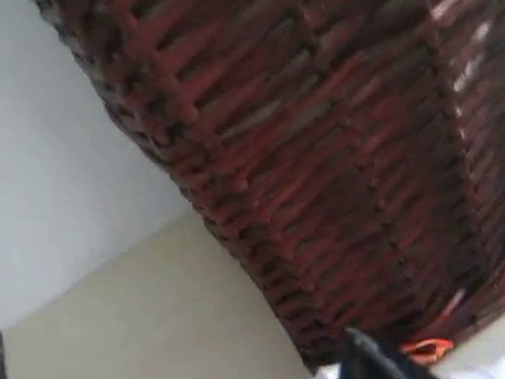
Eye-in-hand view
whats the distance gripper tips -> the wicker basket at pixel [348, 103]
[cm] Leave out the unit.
16.6

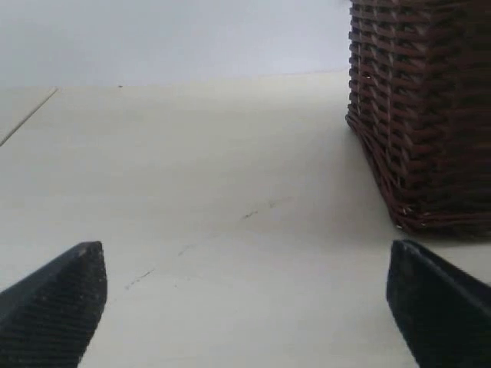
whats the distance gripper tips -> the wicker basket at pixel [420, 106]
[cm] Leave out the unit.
23.5

